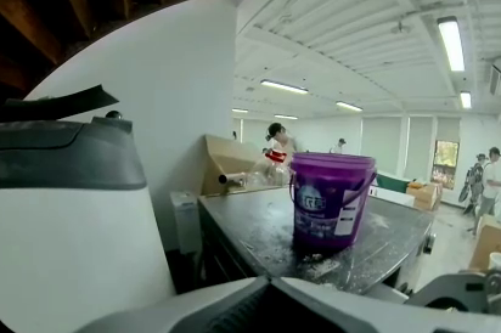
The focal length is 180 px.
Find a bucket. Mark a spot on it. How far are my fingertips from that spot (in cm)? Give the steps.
Where the fingertips would meet: pixel (282, 270), depth ≈ 11.0 cm
Bucket: pixel (330, 186), depth ≈ 28.4 cm
Ahead = object depth − fingertip depth = 28.4 − 11.0 = 17.4 cm
Right of the fingertips ≈ 8.9 cm
Down from the fingertips ≈ -5.3 cm
Straight-line distance = √(ahead² + right² + down²) = √(17.4² + 8.9² + (-5.3)²) = 20.2 cm
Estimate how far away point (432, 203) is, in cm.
348.5
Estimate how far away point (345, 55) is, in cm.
244.8
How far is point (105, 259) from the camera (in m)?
0.173
